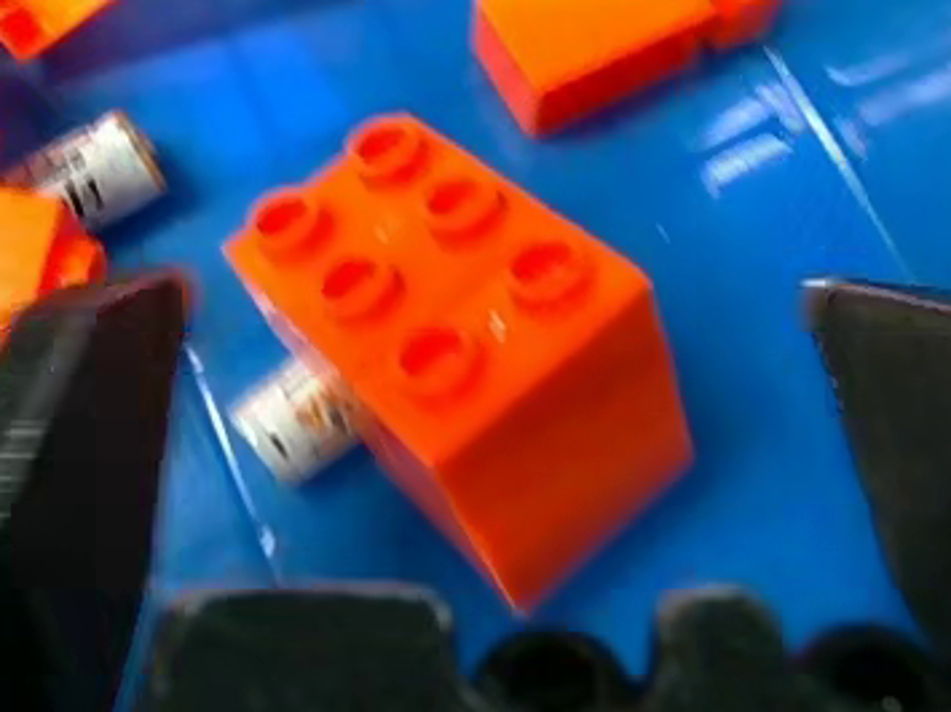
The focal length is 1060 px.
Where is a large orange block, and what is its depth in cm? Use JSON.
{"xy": [464, 351], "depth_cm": 10.5}
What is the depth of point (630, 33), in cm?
14.8
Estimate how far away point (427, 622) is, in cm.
5.5
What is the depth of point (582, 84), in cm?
14.9
